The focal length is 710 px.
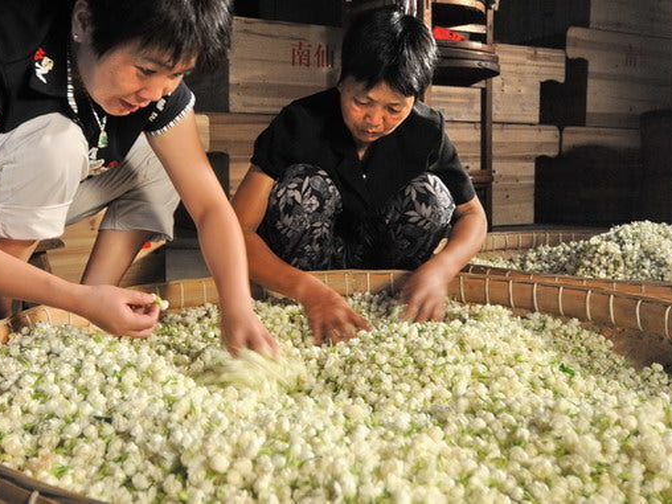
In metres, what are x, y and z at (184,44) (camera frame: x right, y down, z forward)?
(-0.23, -0.31, 1.05)

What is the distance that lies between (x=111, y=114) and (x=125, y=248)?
0.44m

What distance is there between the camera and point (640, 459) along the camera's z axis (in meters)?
0.89

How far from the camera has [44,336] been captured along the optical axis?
1.24m

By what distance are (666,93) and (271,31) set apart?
2.96 metres

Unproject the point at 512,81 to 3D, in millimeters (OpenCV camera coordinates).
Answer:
(984, -951, 3982)

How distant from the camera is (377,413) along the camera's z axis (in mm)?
1072

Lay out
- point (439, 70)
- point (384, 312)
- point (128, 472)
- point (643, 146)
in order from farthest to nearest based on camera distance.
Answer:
point (643, 146) > point (439, 70) > point (384, 312) > point (128, 472)

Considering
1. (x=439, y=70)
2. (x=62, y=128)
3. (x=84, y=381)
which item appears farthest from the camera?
(x=439, y=70)

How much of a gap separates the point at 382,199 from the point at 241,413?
0.92 m

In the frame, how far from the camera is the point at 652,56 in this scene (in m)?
4.68

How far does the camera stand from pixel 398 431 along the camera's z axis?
0.95 m

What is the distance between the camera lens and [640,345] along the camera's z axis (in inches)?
58.0

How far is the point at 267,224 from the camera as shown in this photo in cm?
181

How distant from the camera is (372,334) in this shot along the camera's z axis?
1381 millimetres

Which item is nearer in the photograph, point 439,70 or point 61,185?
point 61,185

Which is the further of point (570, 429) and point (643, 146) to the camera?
point (643, 146)

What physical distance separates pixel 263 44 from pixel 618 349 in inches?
90.7

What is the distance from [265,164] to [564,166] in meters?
3.23

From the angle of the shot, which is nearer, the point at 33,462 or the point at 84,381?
the point at 33,462

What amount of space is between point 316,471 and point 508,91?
3.53 metres

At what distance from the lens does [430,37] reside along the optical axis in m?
1.63

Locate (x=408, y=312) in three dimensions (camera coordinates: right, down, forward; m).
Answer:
(0.16, 0.13, 1.57)
